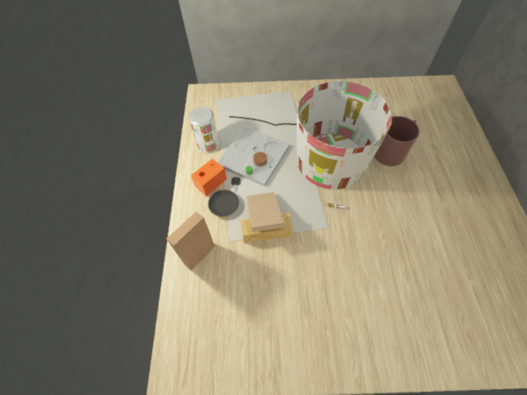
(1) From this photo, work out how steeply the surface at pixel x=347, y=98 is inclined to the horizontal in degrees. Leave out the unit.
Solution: 87
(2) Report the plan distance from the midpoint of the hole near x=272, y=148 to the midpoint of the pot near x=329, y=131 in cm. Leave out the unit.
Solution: 16.8
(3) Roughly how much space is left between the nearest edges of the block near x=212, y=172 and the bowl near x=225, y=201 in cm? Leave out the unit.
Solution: 1.5
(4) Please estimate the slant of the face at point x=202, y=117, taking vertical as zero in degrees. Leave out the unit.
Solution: 89
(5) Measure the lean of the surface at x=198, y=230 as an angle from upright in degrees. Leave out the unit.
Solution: 1
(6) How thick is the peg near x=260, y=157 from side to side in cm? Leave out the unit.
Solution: 3.9
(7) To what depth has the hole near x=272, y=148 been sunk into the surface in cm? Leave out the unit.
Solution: 0.6
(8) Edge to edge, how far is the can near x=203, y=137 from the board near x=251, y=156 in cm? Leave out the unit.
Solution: 3.1
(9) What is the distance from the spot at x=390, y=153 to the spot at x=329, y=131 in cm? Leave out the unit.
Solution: 18.5
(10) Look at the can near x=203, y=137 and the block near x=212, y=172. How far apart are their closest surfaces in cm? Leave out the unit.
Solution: 6.2
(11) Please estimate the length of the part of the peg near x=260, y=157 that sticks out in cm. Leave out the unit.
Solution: 1.6
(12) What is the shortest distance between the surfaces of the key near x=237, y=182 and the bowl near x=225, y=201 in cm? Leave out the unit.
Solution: 1.3
